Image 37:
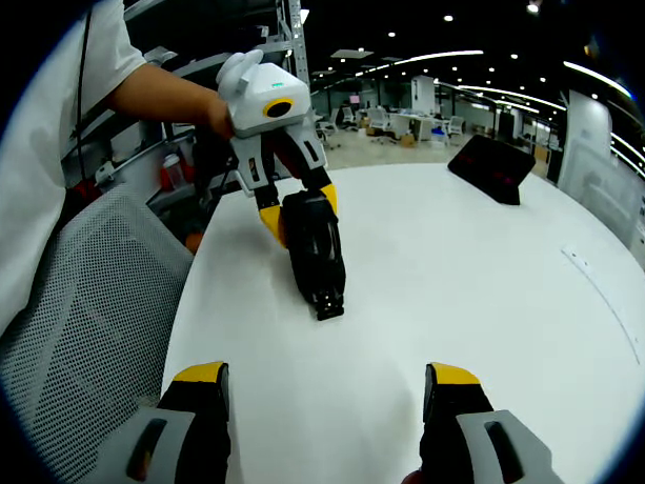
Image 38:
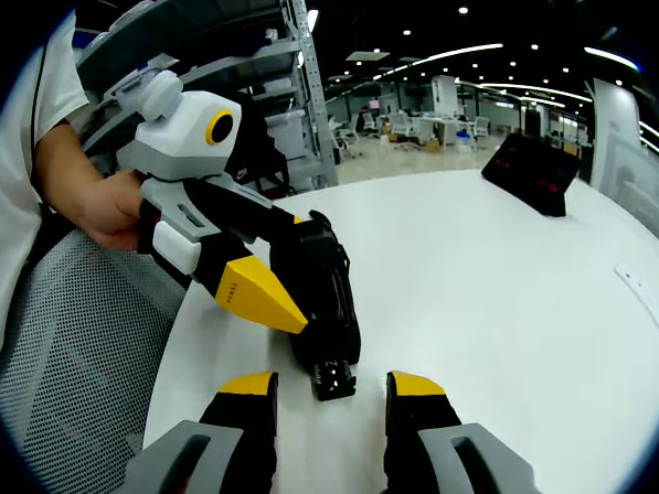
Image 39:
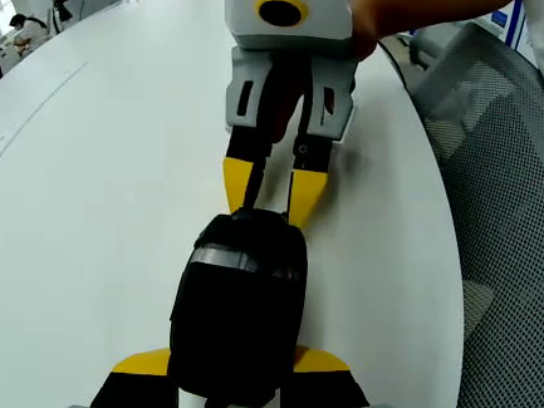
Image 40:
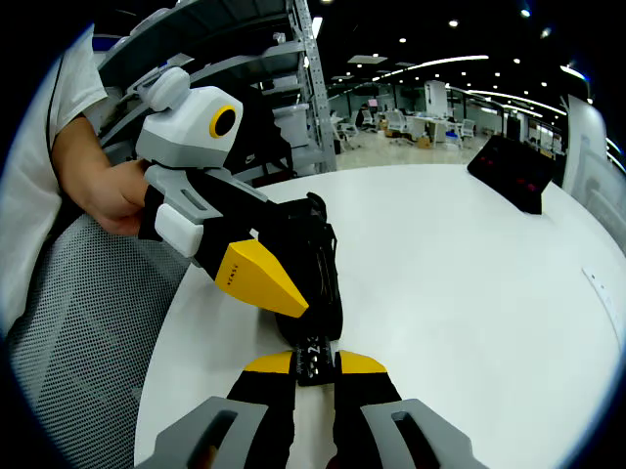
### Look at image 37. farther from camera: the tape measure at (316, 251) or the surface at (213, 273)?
surface at (213, 273)

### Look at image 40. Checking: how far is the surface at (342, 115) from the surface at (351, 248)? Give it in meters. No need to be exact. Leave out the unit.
5.90

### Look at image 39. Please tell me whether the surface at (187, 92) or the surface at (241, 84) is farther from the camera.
surface at (187, 92)

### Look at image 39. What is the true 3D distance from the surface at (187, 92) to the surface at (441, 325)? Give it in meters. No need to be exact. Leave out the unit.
0.36

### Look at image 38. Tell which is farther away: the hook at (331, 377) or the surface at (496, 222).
surface at (496, 222)

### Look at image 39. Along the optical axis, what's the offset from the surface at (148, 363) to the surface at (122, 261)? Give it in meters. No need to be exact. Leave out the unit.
0.10

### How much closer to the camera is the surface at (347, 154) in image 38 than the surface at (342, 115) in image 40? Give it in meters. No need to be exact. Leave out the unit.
0.70

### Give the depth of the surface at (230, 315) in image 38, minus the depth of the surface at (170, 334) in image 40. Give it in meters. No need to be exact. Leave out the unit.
0.05

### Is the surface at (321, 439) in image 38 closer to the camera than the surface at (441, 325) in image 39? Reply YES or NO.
YES

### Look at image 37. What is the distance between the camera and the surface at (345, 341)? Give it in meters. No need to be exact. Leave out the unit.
0.17

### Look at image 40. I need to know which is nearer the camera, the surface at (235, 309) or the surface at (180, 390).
surface at (180, 390)

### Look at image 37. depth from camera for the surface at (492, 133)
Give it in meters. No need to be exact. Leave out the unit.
3.82

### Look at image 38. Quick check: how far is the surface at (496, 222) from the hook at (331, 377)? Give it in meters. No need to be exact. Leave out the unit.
0.30

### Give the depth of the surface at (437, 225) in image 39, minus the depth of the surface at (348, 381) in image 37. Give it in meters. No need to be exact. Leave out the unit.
0.07

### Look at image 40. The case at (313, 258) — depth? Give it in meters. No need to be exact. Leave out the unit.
0.13

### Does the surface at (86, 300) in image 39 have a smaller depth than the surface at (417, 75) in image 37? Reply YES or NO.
YES

